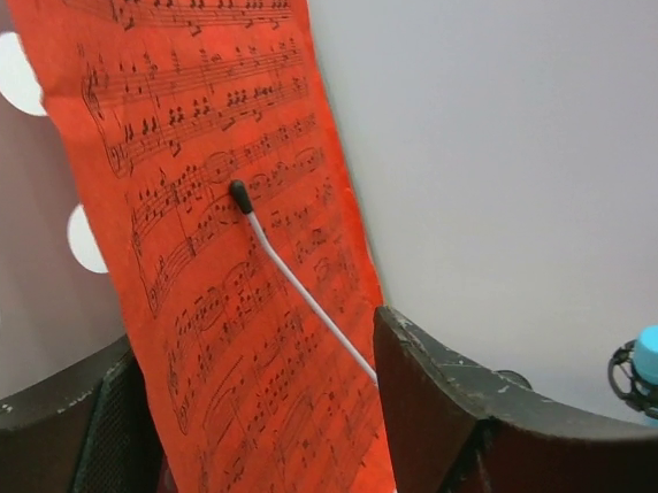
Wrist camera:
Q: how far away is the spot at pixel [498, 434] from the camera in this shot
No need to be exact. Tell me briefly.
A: The camera sees the spot at pixel [498, 434] at a depth of 3 inches.
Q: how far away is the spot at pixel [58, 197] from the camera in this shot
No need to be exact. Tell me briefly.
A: The camera sees the spot at pixel [58, 197] at a depth of 5 inches.
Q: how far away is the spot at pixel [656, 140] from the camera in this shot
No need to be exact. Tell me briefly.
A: The camera sees the spot at pixel [656, 140] at a depth of 24 inches.
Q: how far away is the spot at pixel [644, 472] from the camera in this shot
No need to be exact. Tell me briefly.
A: The camera sees the spot at pixel [644, 472] at a depth of 2 inches.
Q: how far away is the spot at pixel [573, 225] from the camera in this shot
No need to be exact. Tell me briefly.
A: The camera sees the spot at pixel [573, 225] at a depth of 29 inches.
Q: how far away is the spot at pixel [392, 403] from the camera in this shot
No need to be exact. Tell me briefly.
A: The camera sees the spot at pixel [392, 403] at a depth of 5 inches.
